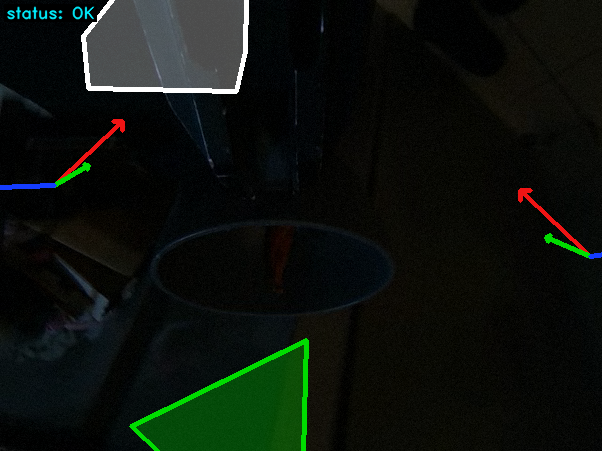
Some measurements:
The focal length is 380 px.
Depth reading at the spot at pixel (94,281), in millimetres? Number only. 1052
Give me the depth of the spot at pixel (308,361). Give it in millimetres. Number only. 278
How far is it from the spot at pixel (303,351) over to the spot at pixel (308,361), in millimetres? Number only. 7
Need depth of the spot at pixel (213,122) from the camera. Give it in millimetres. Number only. 71
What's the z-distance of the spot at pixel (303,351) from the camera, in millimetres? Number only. 280
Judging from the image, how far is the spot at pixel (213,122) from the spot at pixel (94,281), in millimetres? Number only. 1136
